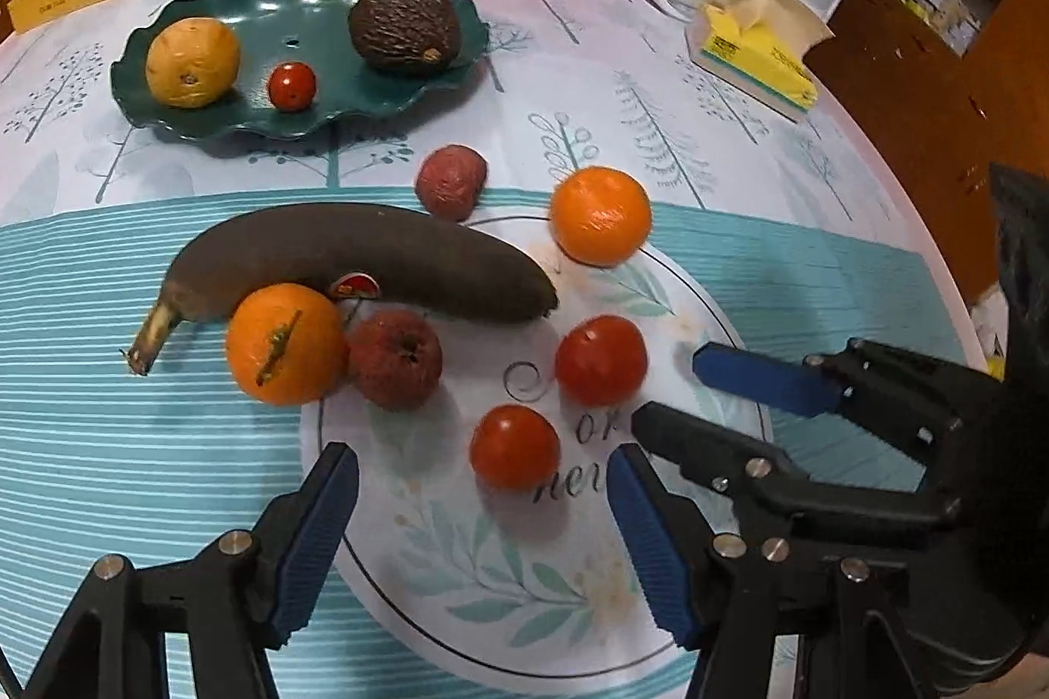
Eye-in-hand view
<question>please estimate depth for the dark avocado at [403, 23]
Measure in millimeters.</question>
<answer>196 millimeters</answer>
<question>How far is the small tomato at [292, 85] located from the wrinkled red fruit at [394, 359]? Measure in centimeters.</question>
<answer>15.5 centimeters</answer>
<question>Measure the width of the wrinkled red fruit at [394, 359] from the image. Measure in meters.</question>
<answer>0.030 meters</answer>
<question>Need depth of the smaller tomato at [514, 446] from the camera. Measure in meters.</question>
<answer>0.136 meters</answer>
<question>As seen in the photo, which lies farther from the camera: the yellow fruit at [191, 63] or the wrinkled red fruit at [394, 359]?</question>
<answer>the yellow fruit</answer>
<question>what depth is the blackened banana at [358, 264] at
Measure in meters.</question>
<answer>0.150 meters</answer>
